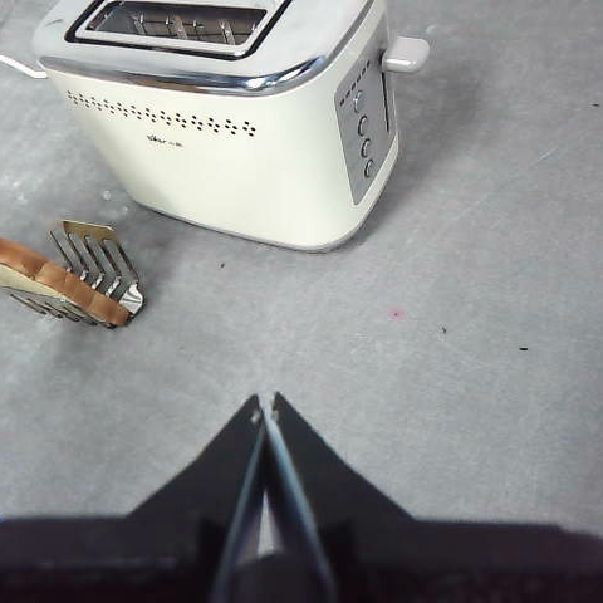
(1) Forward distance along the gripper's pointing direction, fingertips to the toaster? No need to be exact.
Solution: 26 cm
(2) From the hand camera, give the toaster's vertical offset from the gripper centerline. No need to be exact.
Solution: 5 cm up
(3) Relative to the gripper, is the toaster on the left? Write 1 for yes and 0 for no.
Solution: 1
